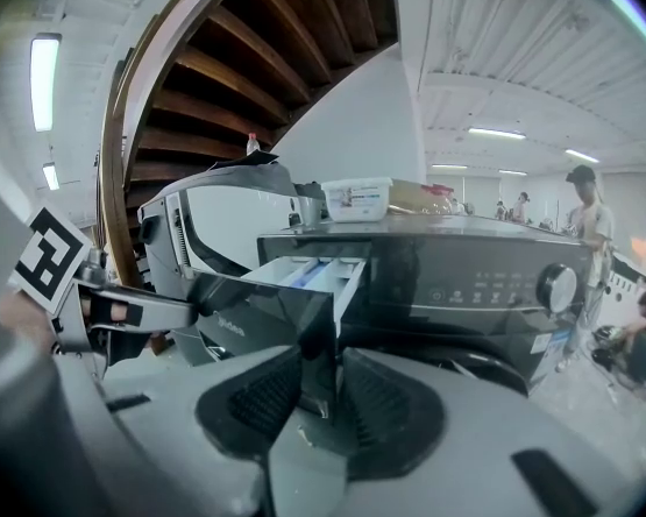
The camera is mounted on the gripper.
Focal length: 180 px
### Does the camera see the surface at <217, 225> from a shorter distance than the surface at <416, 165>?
yes

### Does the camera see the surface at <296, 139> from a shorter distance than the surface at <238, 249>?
no

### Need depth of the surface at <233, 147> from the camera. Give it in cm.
134 centimetres

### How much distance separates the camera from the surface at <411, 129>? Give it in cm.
128 centimetres

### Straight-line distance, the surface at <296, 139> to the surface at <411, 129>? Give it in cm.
106 centimetres

